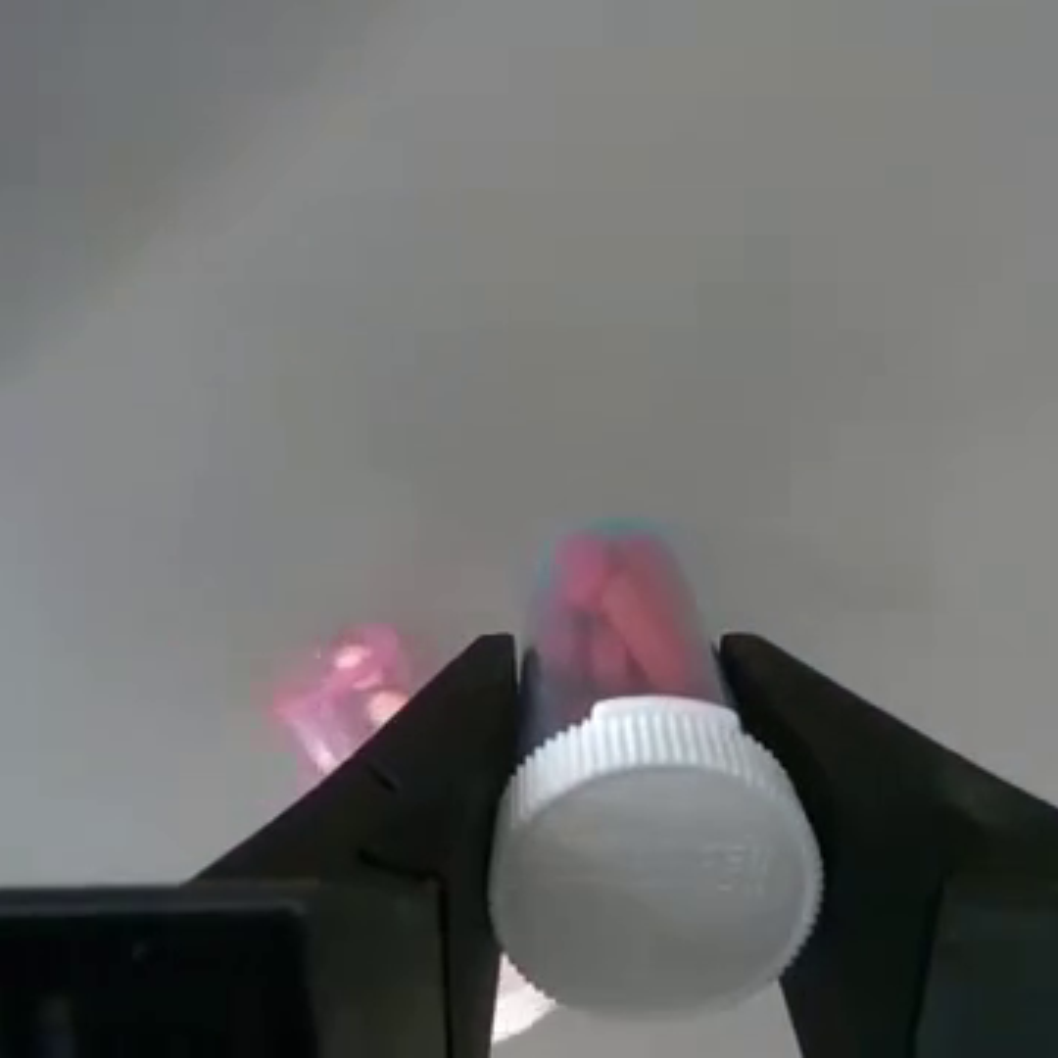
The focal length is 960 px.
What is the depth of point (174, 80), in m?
0.137
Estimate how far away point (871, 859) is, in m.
0.069
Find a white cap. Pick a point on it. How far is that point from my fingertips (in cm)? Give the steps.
Where the fingertips would meet: pixel (648, 689), depth ≈ 10.9 cm
White cap: pixel (656, 868), depth ≈ 7.3 cm
Forward = object depth - fingertip depth = 7.3 - 10.9 = -3.6 cm
Right of the fingertips ≈ -0.3 cm
Down from the fingertips ≈ 0.8 cm
Distance = sqrt(forward^2 + right^2 + down^2) = sqrt((-3.6)^2 + (-0.3)^2 + 0.8^2) = 3.7 cm
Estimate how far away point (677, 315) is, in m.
0.146
